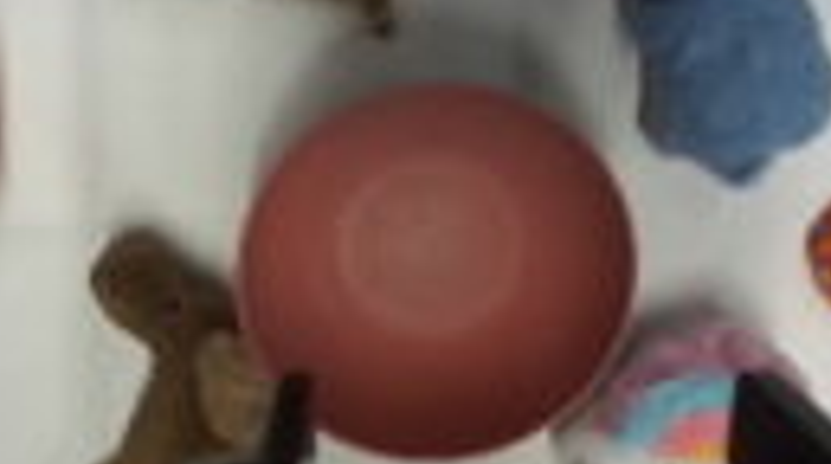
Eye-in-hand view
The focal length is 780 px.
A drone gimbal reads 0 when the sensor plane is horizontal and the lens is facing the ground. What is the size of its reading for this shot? 15°.
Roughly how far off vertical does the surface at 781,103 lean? 86°.
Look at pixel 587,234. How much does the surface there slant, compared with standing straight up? 31°.
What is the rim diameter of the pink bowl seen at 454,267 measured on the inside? 16cm.
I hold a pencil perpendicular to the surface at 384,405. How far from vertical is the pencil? 63°.
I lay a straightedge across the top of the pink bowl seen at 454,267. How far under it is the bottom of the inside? 5cm.
